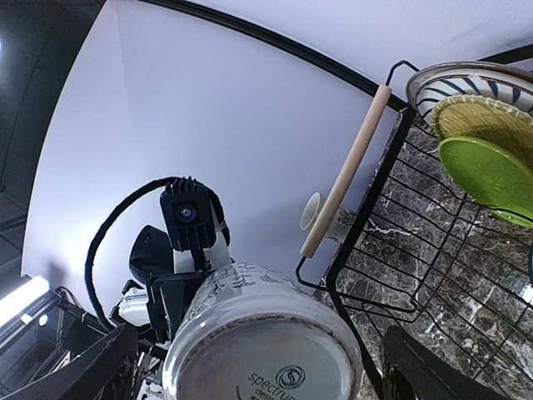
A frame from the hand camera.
how far till the fingertips are even with the lime-green plate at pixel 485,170
Give it in inches. Use a full sentence.
Along the gripper's pointing direction, the lime-green plate lies ahead of the fingertips by 6.5 inches.
Does the lime-green plate sit on the left-hand side of the gripper in this picture? (Y/N)
N
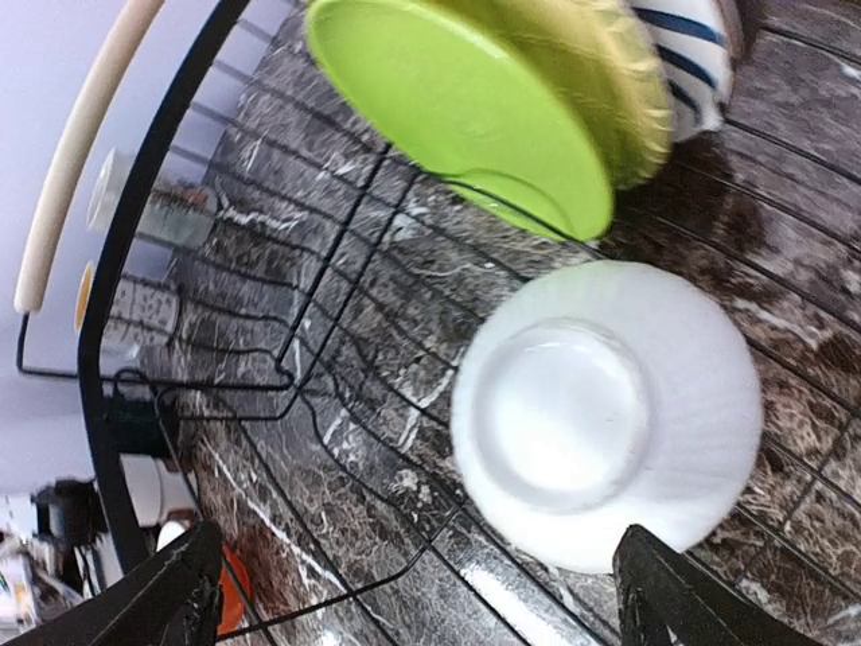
how far till the fingertips are even with the lime-green plate at pixel 447,88
Give it in inches. Use a full sentence.
Along the gripper's pointing direction, the lime-green plate at pixel 447,88 lies ahead of the fingertips by 4.7 inches.
Does the bowl at pixel 608,407 sit on the left-hand side of the gripper in this picture? (Y/N)
N
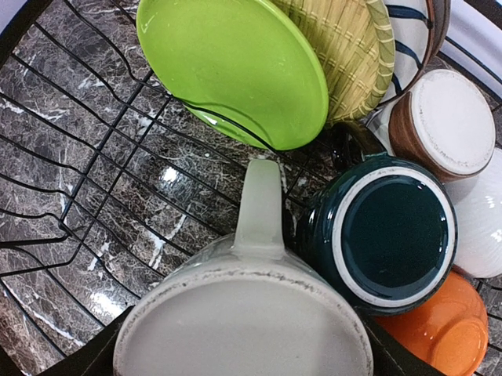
how far till the fingertips are even with the orange bowl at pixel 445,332
Give it in inches. Use a full sentence.
Along the gripper's pointing direction, the orange bowl lies ahead of the fingertips by 0.4 inches.
Does the mug at pixel 377,234 sit on the left-hand side of the gripper in this picture? (Y/N)
N
